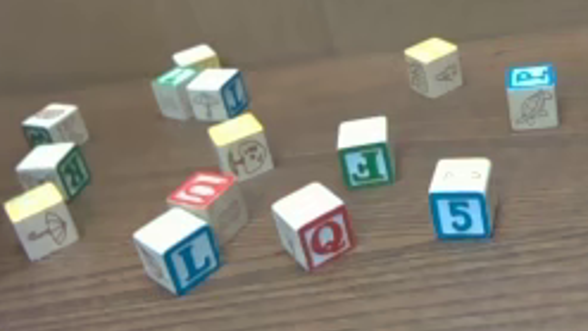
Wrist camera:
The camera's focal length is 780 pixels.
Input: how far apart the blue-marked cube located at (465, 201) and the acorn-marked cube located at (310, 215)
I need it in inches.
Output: Around 3.1 in.
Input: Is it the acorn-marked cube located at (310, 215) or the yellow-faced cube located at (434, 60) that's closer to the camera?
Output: The acorn-marked cube.
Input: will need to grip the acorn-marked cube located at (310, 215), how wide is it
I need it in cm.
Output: Around 3.7 cm.
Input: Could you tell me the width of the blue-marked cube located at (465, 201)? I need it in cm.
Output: Around 3.3 cm.
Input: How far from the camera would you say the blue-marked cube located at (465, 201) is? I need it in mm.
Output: Around 394 mm.
